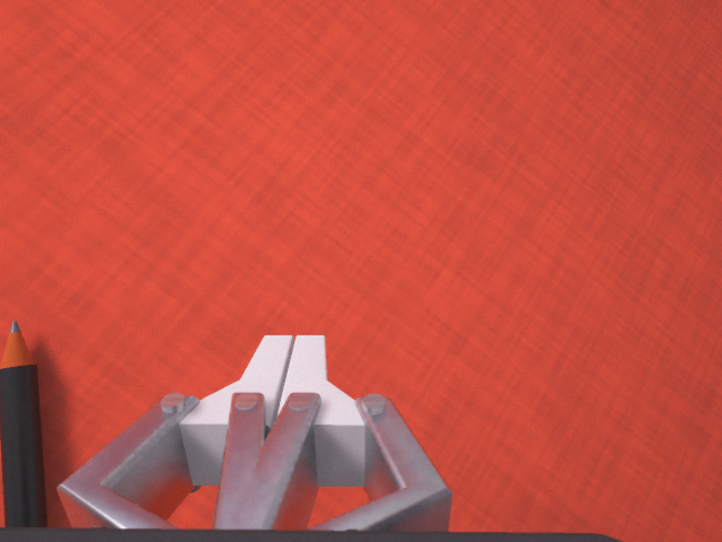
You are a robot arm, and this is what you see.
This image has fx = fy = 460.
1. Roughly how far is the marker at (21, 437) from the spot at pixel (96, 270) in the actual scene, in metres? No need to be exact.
About 0.08 metres
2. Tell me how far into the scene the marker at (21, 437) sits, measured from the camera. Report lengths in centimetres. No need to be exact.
About 19 centimetres
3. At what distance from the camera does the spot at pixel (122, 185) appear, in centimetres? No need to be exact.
About 24 centimetres
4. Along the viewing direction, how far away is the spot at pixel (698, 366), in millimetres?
About 293 millimetres
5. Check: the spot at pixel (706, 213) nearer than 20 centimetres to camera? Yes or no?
No
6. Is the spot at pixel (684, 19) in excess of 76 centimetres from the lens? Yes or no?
No
